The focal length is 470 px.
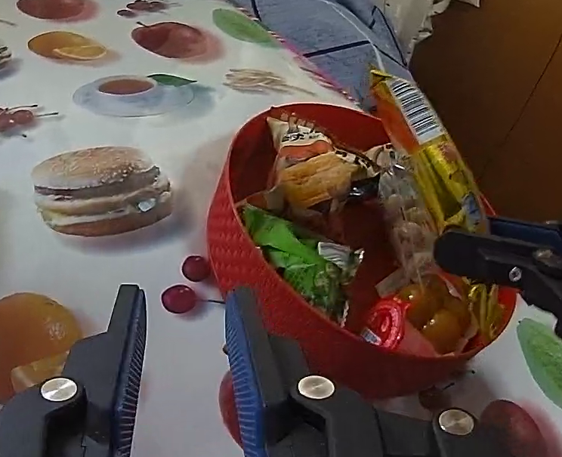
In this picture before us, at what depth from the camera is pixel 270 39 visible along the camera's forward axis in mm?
539

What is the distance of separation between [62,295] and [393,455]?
8.22 inches

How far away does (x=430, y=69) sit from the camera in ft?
3.511

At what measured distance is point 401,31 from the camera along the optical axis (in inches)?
38.51

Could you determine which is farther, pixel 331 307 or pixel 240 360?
pixel 331 307

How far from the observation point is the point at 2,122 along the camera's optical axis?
0.298 m

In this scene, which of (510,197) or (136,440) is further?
(510,197)

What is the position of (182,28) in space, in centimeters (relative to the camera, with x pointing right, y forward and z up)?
(-10.8, 49.2, 23.1)

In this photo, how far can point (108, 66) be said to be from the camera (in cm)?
39.4

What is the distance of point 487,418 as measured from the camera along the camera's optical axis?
0.898 feet

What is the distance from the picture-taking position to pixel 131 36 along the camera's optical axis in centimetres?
45.0

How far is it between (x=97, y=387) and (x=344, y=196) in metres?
0.226

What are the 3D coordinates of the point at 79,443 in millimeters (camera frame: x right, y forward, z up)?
(-32, 67, -37)

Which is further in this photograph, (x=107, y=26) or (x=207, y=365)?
(x=107, y=26)

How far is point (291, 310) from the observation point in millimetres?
222

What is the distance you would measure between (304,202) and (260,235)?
4.1 centimetres

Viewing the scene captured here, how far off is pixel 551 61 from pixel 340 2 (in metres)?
0.485

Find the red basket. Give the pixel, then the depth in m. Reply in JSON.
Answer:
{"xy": [259, 272], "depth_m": 0.230}
